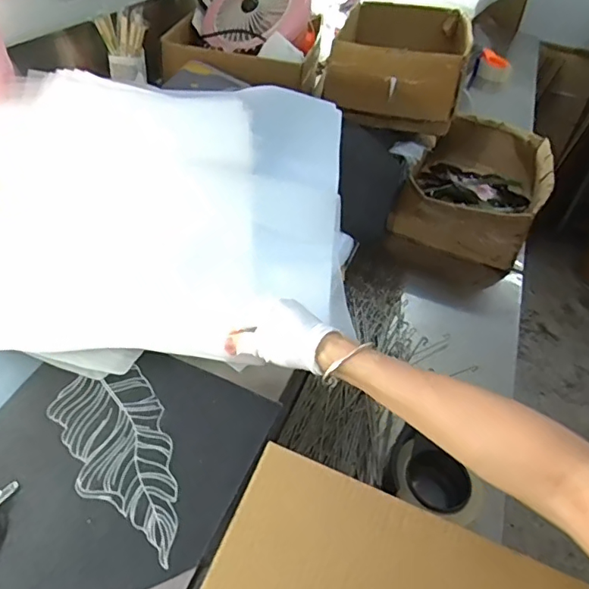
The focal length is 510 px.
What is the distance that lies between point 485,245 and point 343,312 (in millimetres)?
500

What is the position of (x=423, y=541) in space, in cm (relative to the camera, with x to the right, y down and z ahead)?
(11.1, 21.2, 44.5)

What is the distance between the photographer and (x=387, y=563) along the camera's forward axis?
43.9 cm

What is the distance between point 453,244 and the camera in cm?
103.2

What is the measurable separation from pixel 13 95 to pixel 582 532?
869 millimetres

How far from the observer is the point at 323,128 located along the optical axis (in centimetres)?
79.7

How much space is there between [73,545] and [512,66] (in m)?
2.153

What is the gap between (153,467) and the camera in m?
0.486

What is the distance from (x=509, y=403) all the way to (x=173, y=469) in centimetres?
30.4

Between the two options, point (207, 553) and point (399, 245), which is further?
point (399, 245)

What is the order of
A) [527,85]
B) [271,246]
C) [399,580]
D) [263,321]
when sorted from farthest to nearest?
[527,85] > [271,246] > [263,321] > [399,580]

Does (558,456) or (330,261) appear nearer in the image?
(558,456)

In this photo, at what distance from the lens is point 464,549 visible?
439 mm

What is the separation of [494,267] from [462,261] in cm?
6.5

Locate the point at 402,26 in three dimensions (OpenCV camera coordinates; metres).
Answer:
(0.259, -0.641, 1.231)

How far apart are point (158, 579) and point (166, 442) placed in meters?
0.123

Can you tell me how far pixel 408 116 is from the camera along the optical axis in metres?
0.984

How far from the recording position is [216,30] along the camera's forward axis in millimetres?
1126

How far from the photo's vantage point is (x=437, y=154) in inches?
54.02

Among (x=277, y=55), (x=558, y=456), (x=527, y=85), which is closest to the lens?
(x=558, y=456)

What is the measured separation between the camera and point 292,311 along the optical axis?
517 mm

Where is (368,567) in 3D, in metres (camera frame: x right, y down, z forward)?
(0.062, 0.231, 0.438)

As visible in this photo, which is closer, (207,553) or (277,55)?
(207,553)
